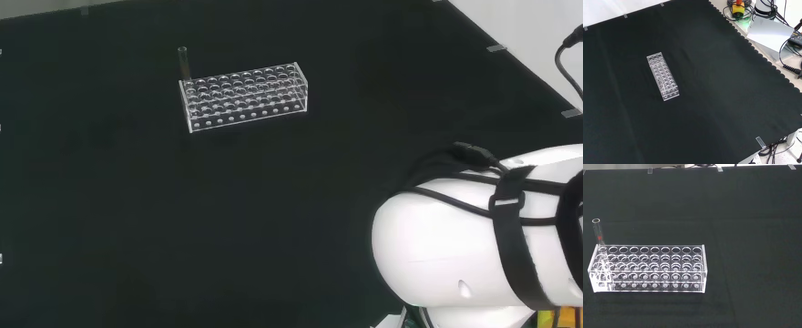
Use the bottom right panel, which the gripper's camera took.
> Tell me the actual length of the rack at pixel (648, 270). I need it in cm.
About 25.4cm.
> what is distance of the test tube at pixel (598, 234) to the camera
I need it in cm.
About 59.2cm.
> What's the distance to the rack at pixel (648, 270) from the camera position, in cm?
About 62.6cm.
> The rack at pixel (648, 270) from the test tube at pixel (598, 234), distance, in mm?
About 141mm.
